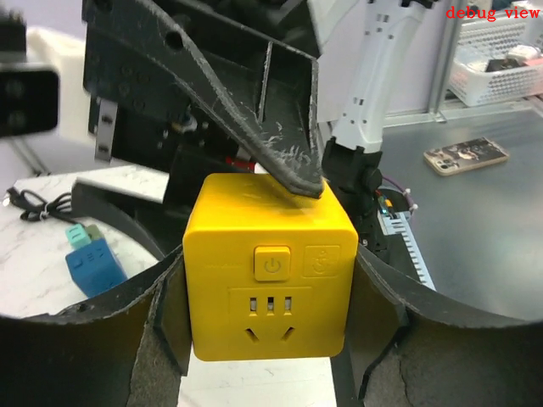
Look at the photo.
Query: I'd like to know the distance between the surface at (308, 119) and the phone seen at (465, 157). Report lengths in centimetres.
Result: ~62.5 cm
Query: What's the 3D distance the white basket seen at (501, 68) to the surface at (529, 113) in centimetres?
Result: ~12.9 cm
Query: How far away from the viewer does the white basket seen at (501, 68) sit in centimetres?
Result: ~78.0 cm
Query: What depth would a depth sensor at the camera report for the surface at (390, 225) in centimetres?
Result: ~56.7 cm
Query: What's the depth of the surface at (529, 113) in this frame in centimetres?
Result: ~74.4 cm
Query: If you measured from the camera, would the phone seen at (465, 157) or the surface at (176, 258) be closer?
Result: the surface at (176, 258)
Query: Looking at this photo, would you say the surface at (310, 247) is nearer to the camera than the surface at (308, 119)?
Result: yes
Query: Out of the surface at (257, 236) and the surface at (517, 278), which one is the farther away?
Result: the surface at (517, 278)
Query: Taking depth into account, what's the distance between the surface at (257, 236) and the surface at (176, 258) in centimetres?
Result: ~3.1 cm
